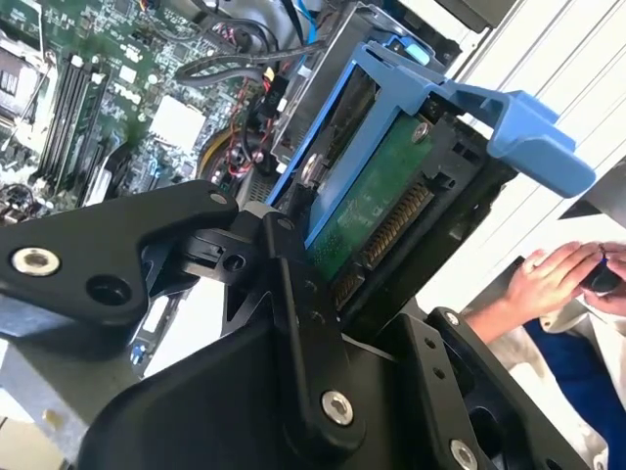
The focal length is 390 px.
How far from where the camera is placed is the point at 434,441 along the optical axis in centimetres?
7.1

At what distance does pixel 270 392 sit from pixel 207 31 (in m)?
0.366

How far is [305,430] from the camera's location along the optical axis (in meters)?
0.060

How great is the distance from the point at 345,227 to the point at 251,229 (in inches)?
1.11

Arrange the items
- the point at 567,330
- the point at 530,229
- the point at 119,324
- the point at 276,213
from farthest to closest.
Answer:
the point at 567,330 → the point at 530,229 → the point at 276,213 → the point at 119,324

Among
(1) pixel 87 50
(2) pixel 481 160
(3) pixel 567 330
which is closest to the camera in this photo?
(2) pixel 481 160

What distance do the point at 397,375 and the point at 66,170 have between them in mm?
432

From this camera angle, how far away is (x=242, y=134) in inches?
13.46

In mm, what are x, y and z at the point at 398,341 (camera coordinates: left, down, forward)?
(-23, 28, 101)

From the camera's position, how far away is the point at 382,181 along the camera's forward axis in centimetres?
11.0

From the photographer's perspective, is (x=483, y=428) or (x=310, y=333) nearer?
(x=310, y=333)

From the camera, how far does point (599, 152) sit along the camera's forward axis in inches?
17.01

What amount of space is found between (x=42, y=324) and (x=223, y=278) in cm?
5.1

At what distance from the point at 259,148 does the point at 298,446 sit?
31.7 cm

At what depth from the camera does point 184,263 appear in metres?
0.105

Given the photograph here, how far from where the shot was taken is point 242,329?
81 millimetres

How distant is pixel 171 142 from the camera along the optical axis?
40.6 centimetres

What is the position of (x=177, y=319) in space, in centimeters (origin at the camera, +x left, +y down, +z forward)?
(15.2, 9.8, 43.8)

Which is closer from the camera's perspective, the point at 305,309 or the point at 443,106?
the point at 305,309

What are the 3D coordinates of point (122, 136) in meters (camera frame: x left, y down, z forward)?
(0.199, -0.102, 0.405)

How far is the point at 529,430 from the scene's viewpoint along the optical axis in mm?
87

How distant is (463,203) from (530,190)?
43.3 centimetres

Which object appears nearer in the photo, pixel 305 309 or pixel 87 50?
pixel 305 309
